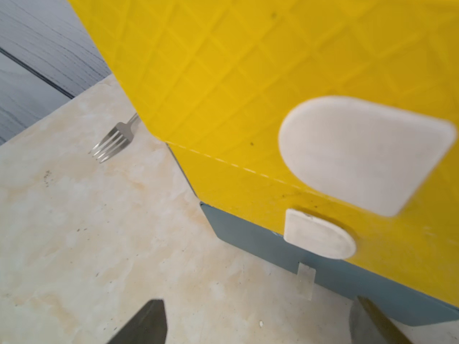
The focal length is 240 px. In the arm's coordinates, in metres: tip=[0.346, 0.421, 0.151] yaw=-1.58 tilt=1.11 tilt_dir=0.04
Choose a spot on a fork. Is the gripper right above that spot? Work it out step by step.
Fork: at (118, 137)
Going straight down, the gripper lands at: (275, 334)
Offset right in the image: about -0.203 m
Offset up in the image: about 0.205 m
Image right, in the arm's axes = (cos(yaw), sin(yaw)) = (cos(-1.58), sin(-1.58)) = (-0.009, -1.000)
Image up, in the arm's axes = (-sin(yaw), cos(yaw)) = (1.000, -0.009)
Move = offset right * image right + offset up * image up = -0.203 * (-0.009, -1.000) + 0.205 * (1.000, -0.009) = (0.207, 0.201) m
Goal = tip + move = (0.346, 0.421) + (0.207, 0.201) = (0.553, 0.622) m
Distance to move = sqrt(0.207^2 + 0.201^2) = 0.289 m
Lined up (within 0.02 m)? 0.289 >= 0.02, so no
